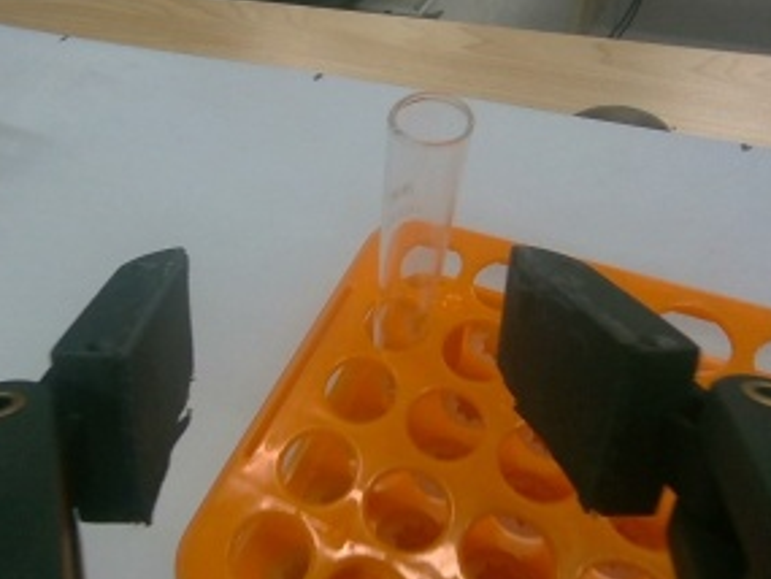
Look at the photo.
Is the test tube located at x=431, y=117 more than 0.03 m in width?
no
